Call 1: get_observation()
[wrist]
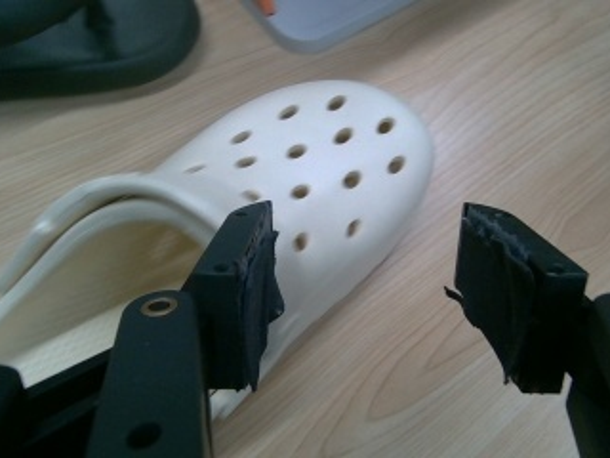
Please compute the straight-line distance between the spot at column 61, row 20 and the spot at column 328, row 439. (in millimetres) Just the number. 245
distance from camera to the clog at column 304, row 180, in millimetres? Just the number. 163
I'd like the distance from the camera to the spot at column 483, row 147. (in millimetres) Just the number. 258
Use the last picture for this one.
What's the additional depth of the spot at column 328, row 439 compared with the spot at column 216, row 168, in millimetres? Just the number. 30
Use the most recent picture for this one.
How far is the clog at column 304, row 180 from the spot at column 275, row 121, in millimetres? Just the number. 34
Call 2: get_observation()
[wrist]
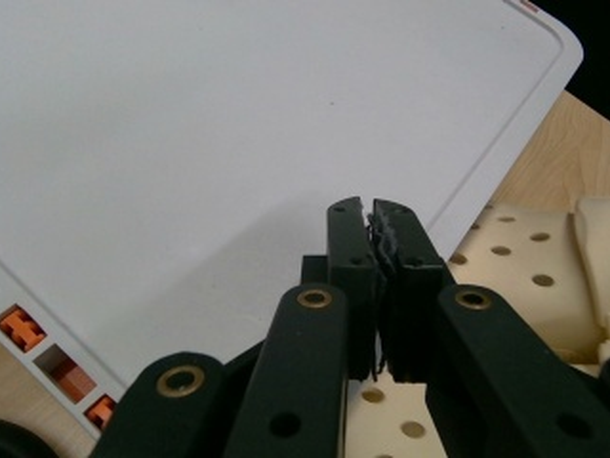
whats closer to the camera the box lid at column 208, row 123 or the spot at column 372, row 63 box lid at column 208, row 123
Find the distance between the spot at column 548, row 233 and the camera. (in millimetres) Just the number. 201
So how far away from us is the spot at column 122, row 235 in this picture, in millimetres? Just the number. 104
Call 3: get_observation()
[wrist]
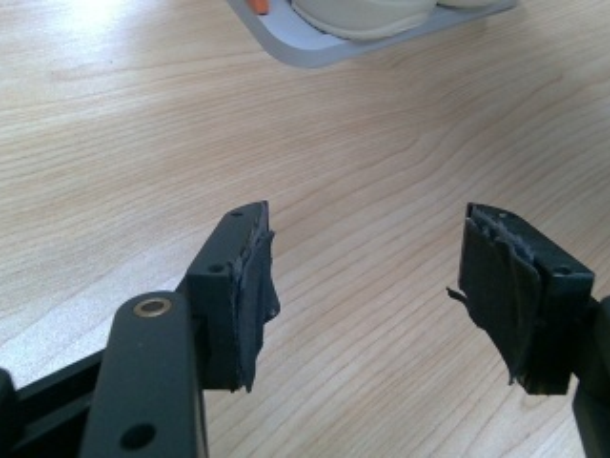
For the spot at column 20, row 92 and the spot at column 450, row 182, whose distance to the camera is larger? spot at column 450, row 182
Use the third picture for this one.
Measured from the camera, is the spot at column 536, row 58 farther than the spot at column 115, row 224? yep
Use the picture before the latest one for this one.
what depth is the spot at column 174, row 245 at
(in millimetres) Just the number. 106
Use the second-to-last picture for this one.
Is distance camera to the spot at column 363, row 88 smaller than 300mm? yep
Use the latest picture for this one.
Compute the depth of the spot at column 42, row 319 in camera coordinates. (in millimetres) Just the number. 140
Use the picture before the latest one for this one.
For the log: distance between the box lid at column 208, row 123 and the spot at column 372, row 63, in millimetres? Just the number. 69
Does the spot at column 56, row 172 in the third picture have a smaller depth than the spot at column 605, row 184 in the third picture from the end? yep
